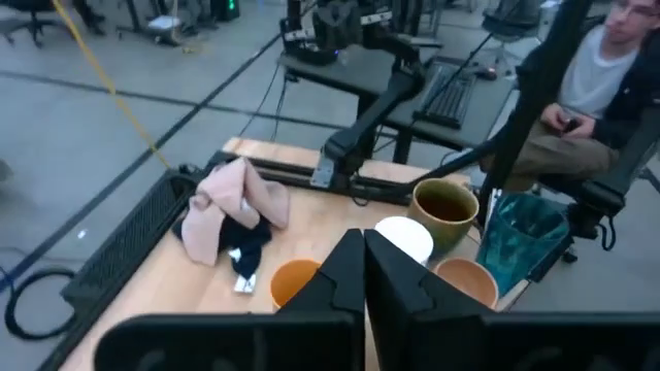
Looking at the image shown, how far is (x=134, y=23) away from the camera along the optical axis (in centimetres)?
414.4

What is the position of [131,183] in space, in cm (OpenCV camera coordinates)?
(-130.9, -3.2, 216.0)

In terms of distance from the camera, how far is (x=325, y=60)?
1192 millimetres

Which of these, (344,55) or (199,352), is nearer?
(199,352)

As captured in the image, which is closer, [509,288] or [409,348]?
[409,348]

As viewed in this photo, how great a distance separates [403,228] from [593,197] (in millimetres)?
547

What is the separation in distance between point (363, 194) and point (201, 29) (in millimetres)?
4624

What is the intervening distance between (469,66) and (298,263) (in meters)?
1.30

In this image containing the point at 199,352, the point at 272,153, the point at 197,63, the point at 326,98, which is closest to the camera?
the point at 199,352

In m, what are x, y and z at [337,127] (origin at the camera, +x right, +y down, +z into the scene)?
(0.043, -0.508, 2.760)

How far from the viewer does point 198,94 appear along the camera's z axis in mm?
3128

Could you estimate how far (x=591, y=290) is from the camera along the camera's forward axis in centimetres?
168.2

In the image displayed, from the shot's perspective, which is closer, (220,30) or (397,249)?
(397,249)

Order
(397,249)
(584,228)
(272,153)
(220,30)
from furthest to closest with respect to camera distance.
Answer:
(220,30) > (272,153) > (584,228) > (397,249)

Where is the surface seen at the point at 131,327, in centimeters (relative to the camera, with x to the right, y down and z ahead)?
(-2.1, 1.5, 3.5)

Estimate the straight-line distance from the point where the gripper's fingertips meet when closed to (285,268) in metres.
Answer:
0.33

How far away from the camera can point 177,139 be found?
2560mm

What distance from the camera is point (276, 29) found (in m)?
4.40

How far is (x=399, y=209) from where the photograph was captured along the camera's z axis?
863mm

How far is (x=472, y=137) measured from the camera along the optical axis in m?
1.02

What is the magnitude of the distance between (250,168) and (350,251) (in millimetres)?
682

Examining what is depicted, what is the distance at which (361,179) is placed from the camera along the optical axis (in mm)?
921

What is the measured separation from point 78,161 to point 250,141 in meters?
1.97

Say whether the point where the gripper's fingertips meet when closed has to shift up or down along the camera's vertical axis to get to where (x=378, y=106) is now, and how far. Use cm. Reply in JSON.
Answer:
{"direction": "up", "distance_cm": 22.4}

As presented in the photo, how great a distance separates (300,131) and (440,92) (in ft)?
5.32

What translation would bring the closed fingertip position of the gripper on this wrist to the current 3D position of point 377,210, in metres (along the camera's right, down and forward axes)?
(0.106, 0.037, 0.748)

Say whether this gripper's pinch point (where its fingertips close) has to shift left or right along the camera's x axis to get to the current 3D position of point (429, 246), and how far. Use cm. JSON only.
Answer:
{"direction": "right", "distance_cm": 12.6}
